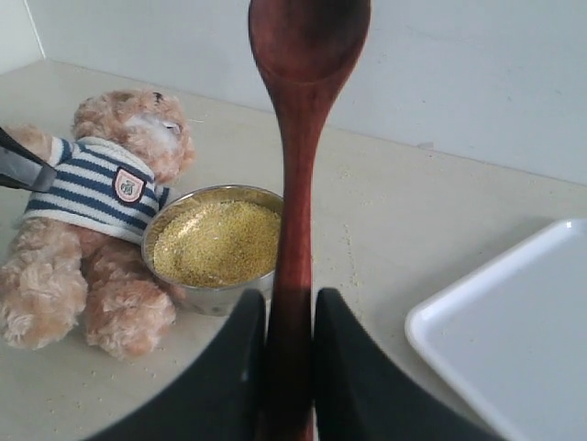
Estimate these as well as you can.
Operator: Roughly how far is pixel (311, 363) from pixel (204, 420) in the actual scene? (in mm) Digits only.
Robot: 42
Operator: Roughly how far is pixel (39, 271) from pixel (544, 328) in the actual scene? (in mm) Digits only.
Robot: 397
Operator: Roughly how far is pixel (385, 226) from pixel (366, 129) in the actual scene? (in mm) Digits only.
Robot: 209
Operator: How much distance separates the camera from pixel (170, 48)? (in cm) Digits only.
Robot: 78.6
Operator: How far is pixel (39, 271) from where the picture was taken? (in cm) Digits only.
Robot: 31.0
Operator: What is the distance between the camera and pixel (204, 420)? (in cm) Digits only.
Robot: 6.3
